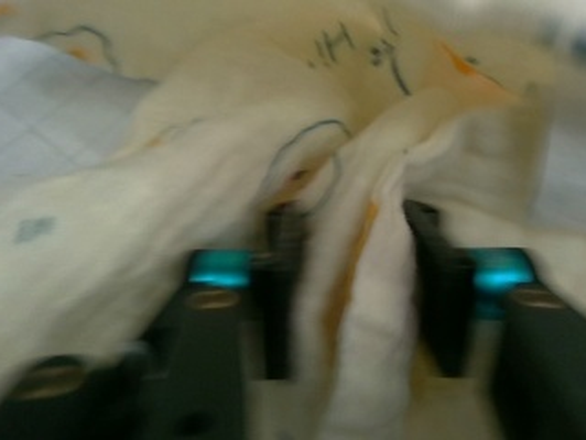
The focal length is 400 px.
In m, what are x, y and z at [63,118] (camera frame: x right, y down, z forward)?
(-0.064, -0.028, 0.112)

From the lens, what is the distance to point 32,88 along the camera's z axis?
118 mm

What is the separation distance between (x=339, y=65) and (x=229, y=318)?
3.81 inches

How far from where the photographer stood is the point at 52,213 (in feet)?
0.311

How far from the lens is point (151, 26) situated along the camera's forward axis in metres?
0.130

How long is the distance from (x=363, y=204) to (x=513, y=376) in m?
0.047

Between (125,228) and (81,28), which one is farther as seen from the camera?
(81,28)

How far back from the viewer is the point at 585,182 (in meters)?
0.103

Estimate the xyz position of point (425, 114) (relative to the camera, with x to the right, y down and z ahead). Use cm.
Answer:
(3.8, -3.0, 11.3)

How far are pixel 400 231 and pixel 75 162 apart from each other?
0.083 meters

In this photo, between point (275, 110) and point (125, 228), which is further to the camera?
point (275, 110)

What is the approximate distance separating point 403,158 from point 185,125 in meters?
0.059

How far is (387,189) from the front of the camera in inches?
3.71

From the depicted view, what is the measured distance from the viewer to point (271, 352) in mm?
81

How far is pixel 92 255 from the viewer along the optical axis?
0.296ft

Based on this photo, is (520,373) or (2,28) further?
(2,28)

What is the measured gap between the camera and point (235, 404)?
50 mm

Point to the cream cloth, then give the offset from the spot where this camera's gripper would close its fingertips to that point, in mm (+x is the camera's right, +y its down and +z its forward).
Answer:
(350, 303), offset (-1, 12, -27)
